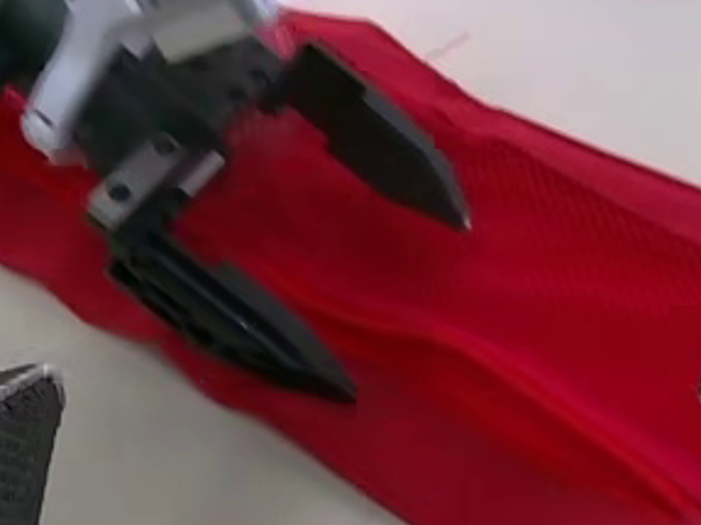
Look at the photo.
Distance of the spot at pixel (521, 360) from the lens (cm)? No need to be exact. 27
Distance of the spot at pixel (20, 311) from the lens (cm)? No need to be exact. 29
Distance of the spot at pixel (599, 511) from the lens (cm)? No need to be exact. 24
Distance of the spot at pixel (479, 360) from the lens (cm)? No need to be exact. 27
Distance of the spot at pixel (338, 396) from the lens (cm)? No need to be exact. 27
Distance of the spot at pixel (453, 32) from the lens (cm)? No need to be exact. 43
